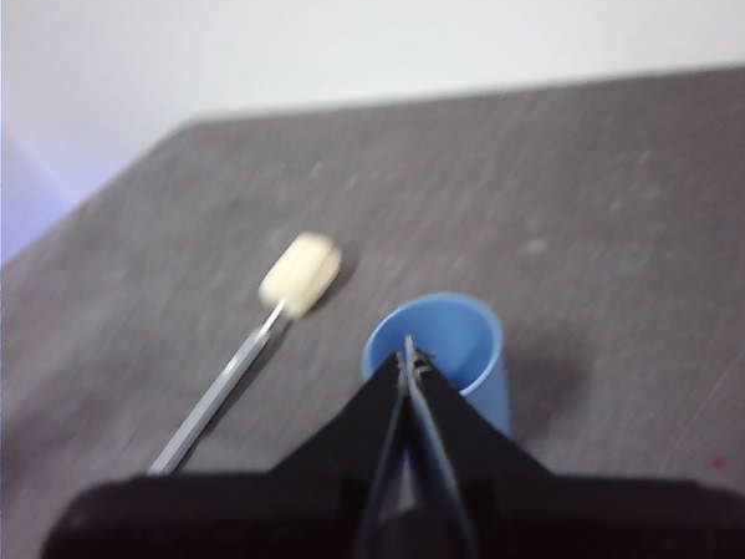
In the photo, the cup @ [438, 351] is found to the right of the gripper.
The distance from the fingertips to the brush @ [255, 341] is 42.3 cm.
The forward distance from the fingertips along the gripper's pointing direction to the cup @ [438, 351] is 21.8 cm.
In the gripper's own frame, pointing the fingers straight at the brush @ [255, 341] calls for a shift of 14.3 cm left and 19.2 cm down.
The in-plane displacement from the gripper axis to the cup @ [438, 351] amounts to 2.1 cm right and 12.6 cm down.
